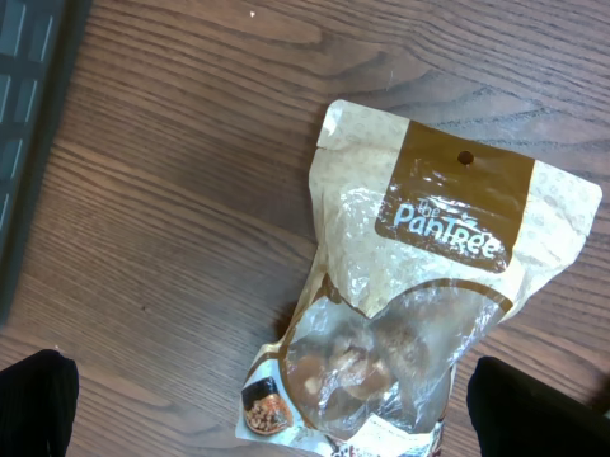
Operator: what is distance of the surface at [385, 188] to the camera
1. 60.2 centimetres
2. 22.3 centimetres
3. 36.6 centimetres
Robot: 2
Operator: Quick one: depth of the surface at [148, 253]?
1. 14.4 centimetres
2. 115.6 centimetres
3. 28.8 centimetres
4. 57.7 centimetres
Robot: 3
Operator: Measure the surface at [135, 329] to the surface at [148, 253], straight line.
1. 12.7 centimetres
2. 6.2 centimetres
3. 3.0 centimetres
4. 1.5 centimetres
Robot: 2
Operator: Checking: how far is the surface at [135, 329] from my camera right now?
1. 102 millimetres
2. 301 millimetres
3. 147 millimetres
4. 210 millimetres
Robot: 2
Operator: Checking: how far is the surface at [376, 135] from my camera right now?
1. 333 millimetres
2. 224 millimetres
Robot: 2
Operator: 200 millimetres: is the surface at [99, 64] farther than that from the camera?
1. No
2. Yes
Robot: 2
